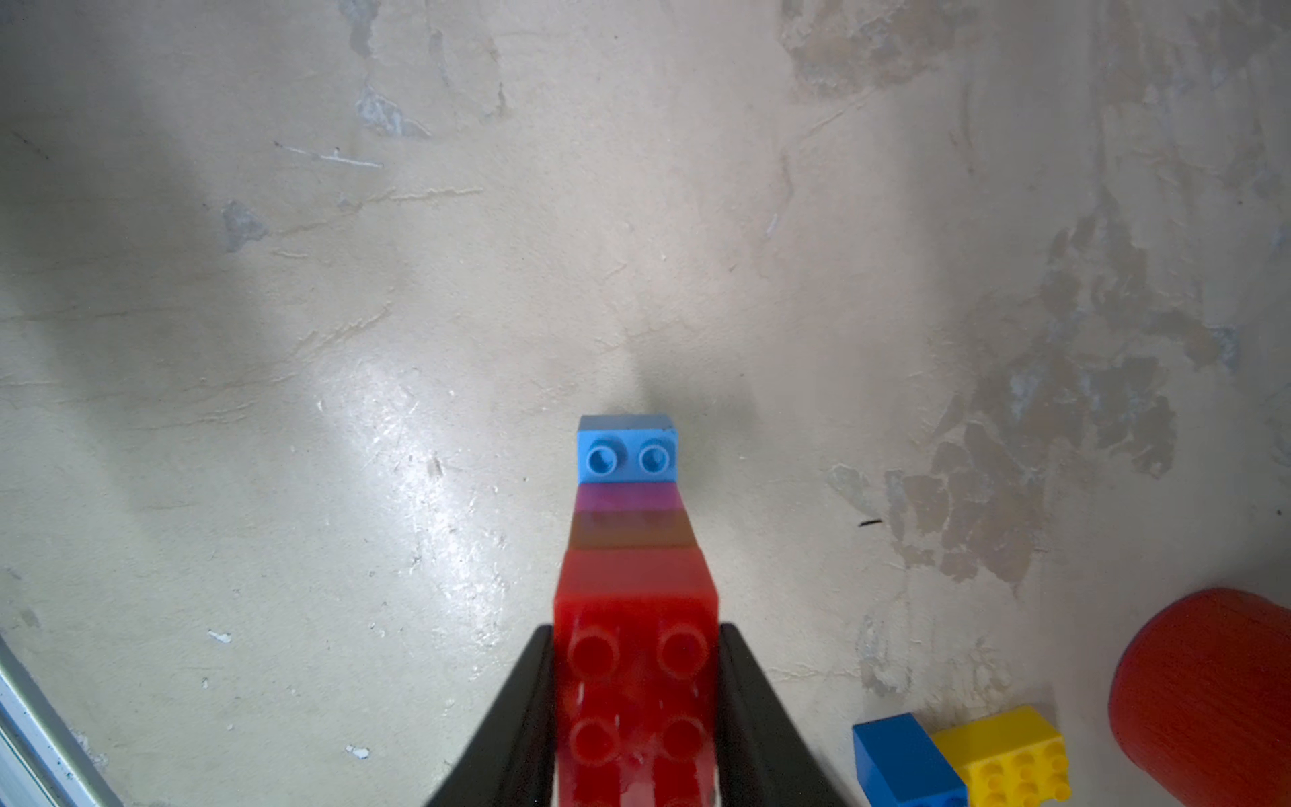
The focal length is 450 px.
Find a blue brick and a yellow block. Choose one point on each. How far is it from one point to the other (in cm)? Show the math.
Blue brick: at (908, 775), depth ≈ 20.8 cm
Yellow block: at (1006, 752), depth ≈ 22.2 cm
Offset in the image plane ≈ 5.6 cm
Depth offset = 22.2 − 20.8 = 1.4 cm
Straight-line distance = √(offset in the image plane² + depth offset²) = √(5.6² + 1.4²) = 5.8 cm
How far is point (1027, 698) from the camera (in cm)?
24.0
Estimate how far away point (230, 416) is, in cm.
19.1
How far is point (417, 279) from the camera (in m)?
0.188
